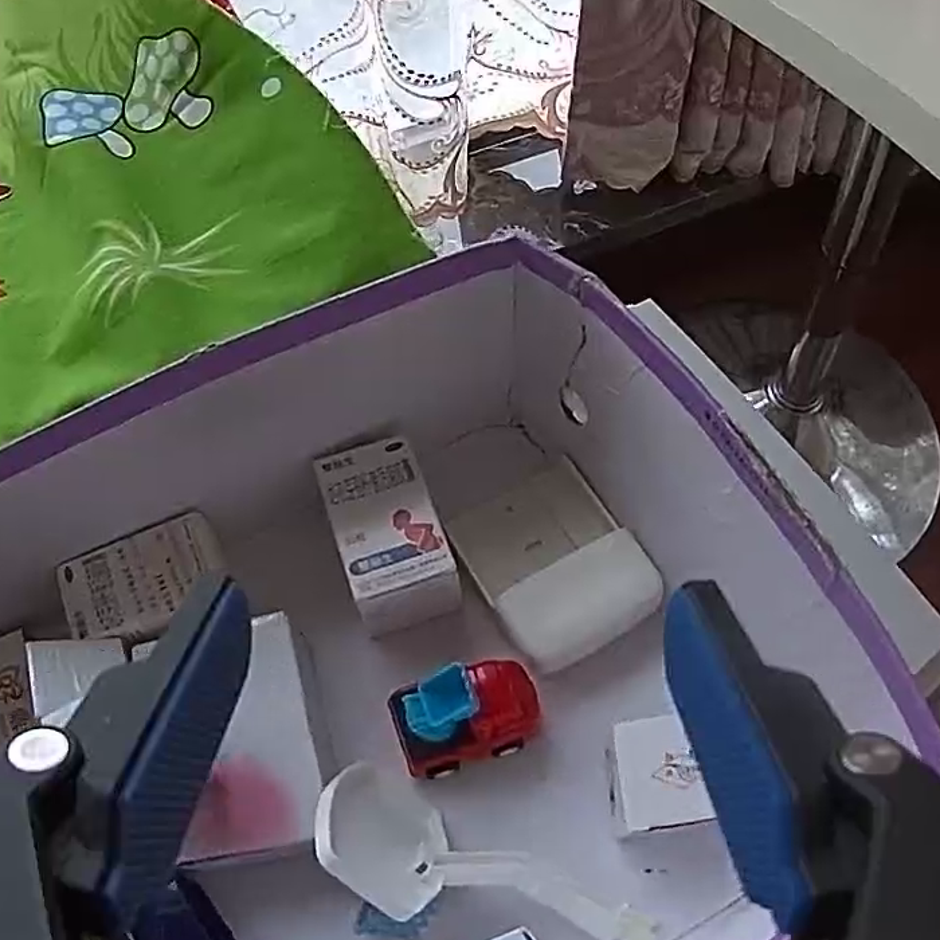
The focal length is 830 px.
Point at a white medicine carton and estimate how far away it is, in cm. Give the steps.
Position in the image: (402, 539)
Endpoints: (358, 445), (417, 621)
Size in pixels = sqrt((417 - 358)^2 + (621 - 445)^2) = 186 px
Real size ≈ 7.5 cm
Depth = focal length * real size / size in pixels = 830 * 7.5 / 186 = 33.5 cm
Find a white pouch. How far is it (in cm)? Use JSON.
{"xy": [561, 570], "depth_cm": 31.3}
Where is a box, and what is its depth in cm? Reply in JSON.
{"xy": [731, 396], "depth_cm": 26.2}
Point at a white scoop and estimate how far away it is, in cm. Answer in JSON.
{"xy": [380, 834], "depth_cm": 24.5}
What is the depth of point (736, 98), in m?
1.000
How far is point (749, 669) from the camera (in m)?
0.094
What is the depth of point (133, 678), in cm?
9.0
